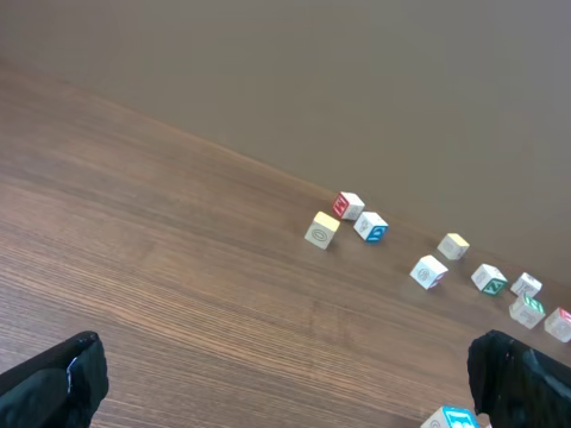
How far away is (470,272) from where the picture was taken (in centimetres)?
58.7

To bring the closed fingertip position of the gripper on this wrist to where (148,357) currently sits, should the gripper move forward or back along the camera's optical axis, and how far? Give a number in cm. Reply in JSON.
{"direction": "forward", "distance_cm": 17.4}

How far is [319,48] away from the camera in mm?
539

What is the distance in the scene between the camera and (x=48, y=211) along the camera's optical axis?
352 mm

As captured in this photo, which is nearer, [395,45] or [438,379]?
[438,379]

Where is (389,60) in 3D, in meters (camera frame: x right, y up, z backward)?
(0.147, 0.217, -0.539)

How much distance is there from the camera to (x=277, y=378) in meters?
0.295

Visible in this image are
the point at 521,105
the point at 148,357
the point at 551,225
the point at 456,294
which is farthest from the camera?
the point at 551,225

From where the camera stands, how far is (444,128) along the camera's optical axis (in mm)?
582

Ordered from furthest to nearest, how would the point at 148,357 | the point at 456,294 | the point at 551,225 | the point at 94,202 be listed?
the point at 551,225 > the point at 456,294 > the point at 94,202 > the point at 148,357

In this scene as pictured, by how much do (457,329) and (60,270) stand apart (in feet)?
1.346

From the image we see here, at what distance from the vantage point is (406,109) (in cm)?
57.2

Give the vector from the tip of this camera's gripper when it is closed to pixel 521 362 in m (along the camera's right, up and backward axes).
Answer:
(0.047, 0.004, 0.018)

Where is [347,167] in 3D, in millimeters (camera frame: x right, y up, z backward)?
(101, 76, -622)

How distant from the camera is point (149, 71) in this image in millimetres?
572

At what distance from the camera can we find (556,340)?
0.514m

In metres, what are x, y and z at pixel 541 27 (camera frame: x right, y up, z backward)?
(0.345, 0.251, -0.506)

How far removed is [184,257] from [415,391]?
0.243 m

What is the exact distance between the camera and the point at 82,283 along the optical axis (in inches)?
11.82

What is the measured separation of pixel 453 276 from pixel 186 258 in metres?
0.389

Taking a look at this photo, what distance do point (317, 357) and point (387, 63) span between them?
1.362 ft

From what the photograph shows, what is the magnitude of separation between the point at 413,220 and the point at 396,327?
0.978 feet

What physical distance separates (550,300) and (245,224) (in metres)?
0.527

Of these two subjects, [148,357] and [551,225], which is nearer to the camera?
[148,357]

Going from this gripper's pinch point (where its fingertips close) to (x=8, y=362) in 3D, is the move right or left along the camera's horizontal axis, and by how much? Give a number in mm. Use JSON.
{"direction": "left", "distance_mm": 167}

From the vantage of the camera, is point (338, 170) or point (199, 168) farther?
point (338, 170)

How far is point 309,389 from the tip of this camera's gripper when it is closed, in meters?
0.228
